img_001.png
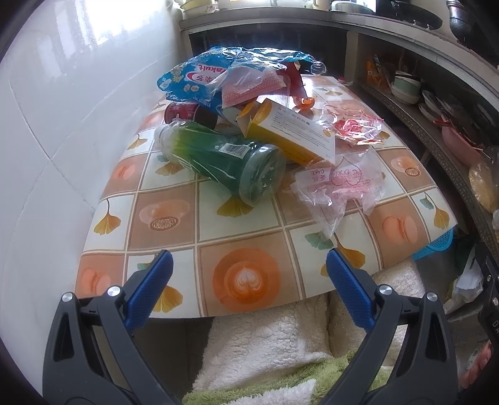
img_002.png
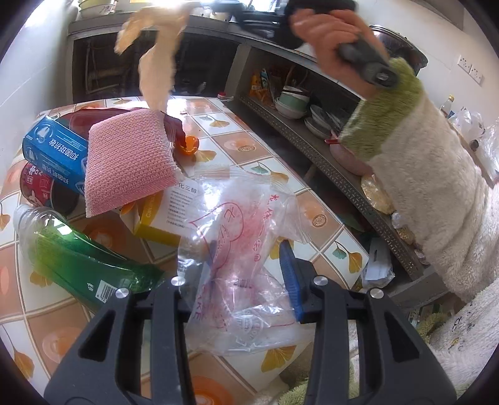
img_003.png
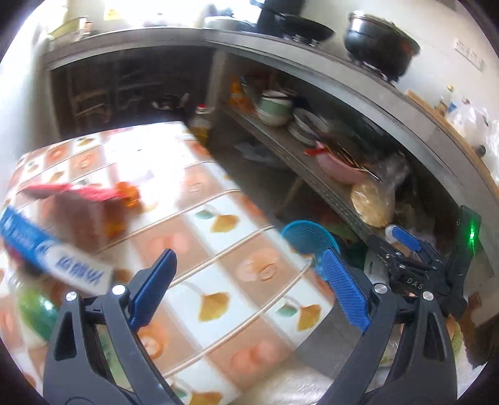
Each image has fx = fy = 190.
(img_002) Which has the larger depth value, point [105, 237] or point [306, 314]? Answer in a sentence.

Of point [105, 237] and point [306, 314], the more distant from the viewpoint is point [105, 237].

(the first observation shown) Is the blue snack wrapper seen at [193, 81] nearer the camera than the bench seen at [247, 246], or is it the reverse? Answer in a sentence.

Of the two, the blue snack wrapper seen at [193, 81] and the bench seen at [247, 246], the one nearest the camera is the bench.

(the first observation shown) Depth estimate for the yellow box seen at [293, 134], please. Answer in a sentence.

Relative to the camera, the yellow box seen at [293, 134] sits at a depth of 0.202 metres.

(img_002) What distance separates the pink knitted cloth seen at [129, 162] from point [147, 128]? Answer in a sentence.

The real-world distance between the pink knitted cloth seen at [129, 162] and point [147, 128] is approximately 0.039 metres.

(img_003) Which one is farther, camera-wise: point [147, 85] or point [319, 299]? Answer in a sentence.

Between point [147, 85] and point [319, 299], the one lying at greater depth is point [147, 85].

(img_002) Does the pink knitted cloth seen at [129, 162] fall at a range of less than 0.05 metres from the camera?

no

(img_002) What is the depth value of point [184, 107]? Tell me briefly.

Point [184, 107] sits 0.436 metres from the camera.

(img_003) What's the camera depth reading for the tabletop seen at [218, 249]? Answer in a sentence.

From the lens, the tabletop seen at [218, 249] is about 0.279 metres away.

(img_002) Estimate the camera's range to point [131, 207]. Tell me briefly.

The camera is separated from point [131, 207] by 0.131 metres.

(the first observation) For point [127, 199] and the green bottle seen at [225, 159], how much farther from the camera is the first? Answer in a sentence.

Subtracting the depth of the green bottle seen at [225, 159] from that of point [127, 199] gives 0.054 metres.

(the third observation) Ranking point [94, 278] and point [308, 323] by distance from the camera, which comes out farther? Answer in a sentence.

Comparing how far point [94, 278] and point [308, 323] are from the camera, the farther is point [308, 323].

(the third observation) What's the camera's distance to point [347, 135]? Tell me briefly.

The camera depth at point [347, 135] is 0.771 metres.

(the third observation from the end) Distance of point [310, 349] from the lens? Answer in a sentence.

From where the picture was taken, point [310, 349] is about 0.131 metres away.

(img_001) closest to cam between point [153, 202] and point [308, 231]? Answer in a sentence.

Checking point [153, 202] against point [308, 231], the one with less depth is point [308, 231].

